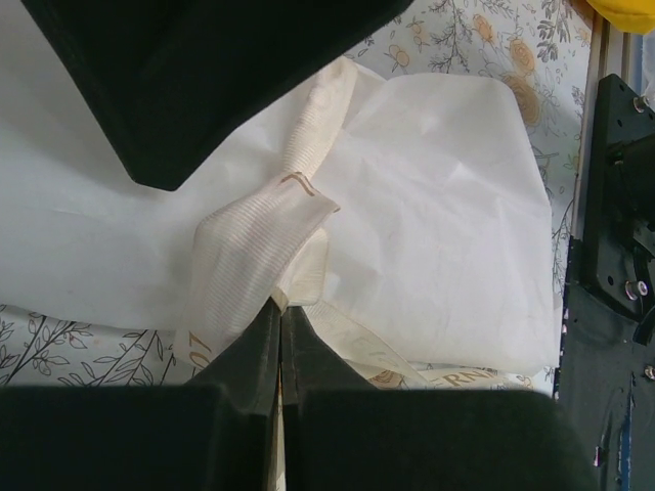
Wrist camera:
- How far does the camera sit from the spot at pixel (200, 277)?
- around 12.6 cm
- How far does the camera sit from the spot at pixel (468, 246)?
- around 18.2 cm
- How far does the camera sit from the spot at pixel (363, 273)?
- around 15.6 cm
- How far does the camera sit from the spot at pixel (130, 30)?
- around 7.1 cm
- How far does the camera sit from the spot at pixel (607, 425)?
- around 26.7 cm
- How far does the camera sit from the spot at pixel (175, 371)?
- around 15.3 cm
